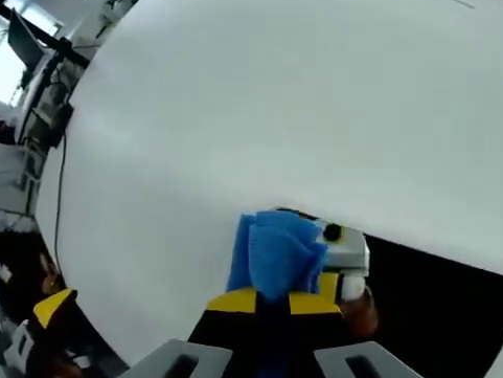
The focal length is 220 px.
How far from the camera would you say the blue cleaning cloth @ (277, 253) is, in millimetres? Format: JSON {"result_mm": 102}
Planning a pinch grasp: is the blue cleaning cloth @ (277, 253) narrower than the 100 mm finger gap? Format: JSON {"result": true}
